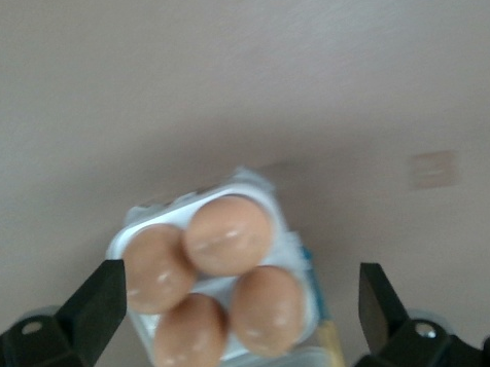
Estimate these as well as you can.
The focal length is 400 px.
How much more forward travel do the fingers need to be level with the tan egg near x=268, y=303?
33 millimetres or so.

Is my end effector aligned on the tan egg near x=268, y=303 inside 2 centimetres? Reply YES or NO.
NO

